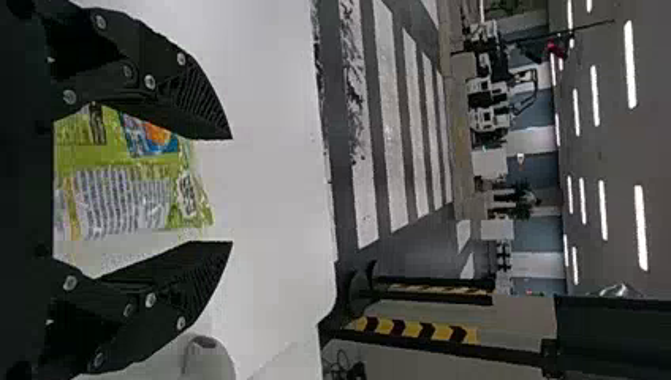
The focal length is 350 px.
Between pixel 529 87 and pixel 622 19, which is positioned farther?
pixel 529 87

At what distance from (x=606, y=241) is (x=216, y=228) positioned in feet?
28.69

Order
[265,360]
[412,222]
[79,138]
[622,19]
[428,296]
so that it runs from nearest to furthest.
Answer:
[79,138] → [265,360] → [428,296] → [412,222] → [622,19]

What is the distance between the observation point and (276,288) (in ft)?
1.60

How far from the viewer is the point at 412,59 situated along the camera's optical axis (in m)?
4.29

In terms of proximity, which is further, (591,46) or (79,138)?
(591,46)

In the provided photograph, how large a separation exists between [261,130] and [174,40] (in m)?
0.16

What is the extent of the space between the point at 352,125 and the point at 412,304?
1.44 metres

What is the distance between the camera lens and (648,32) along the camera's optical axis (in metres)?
4.39

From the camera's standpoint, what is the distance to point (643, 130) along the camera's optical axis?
4736 millimetres

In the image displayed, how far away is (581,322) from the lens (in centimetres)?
124.6

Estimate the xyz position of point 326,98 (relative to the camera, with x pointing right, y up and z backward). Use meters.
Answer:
(-0.092, 0.585, -2.246)

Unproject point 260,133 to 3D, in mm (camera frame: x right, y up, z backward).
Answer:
(-114, 77, -485)

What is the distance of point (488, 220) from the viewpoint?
10.03m

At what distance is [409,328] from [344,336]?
80.4cm

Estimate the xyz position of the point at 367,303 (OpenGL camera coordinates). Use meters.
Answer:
(0.198, -0.841, -2.518)

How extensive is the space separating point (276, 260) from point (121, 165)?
27.6 centimetres

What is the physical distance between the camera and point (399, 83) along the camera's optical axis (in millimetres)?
3745

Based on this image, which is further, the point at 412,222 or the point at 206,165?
the point at 412,222

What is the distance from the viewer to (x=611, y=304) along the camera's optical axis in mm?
1224

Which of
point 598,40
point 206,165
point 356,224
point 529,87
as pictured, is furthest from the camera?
point 529,87

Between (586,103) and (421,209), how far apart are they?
6.42 m

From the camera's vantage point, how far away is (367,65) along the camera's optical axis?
9.634 feet
